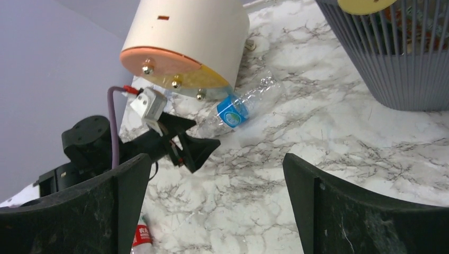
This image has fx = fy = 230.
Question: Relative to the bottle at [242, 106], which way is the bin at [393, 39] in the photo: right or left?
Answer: right

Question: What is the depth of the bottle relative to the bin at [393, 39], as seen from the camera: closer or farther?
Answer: farther

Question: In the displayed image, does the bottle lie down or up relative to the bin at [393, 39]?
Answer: down

